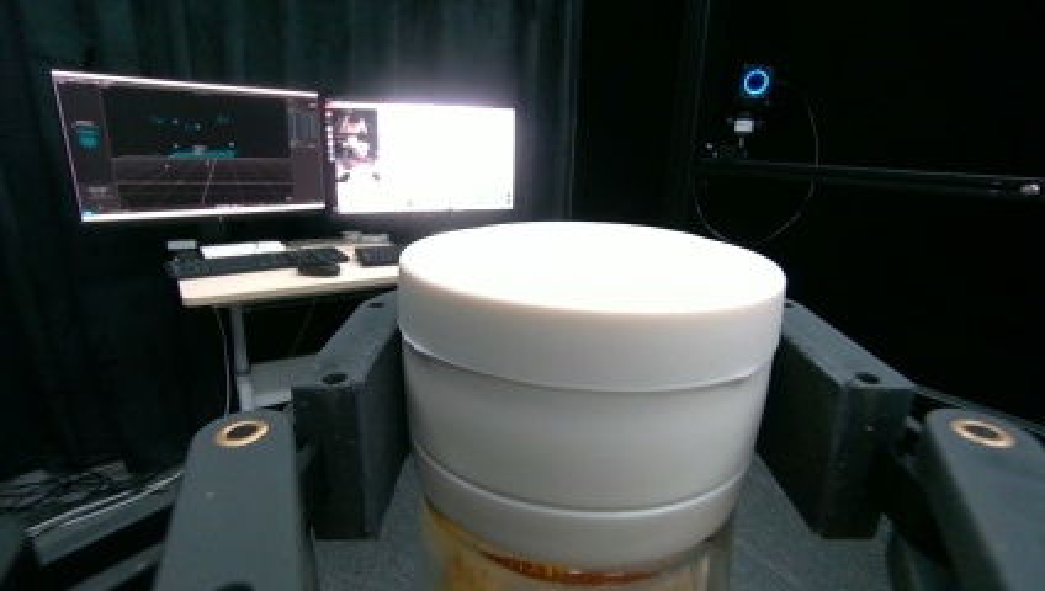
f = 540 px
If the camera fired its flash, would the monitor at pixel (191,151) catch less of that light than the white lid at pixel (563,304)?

yes

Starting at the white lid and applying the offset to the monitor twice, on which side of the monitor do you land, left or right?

left

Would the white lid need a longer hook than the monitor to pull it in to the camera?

no

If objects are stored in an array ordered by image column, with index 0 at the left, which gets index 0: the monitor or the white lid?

the monitor

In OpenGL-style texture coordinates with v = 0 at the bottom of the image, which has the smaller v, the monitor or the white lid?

the white lid

